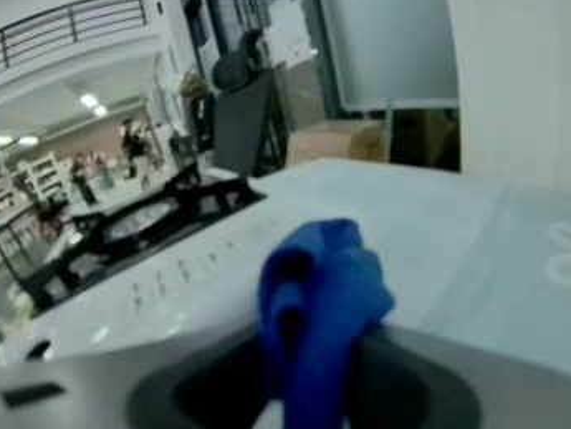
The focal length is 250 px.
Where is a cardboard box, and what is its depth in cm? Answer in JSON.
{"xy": [343, 139], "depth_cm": 109.6}
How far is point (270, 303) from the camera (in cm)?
9.4
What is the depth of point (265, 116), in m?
0.66
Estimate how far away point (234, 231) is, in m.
0.17
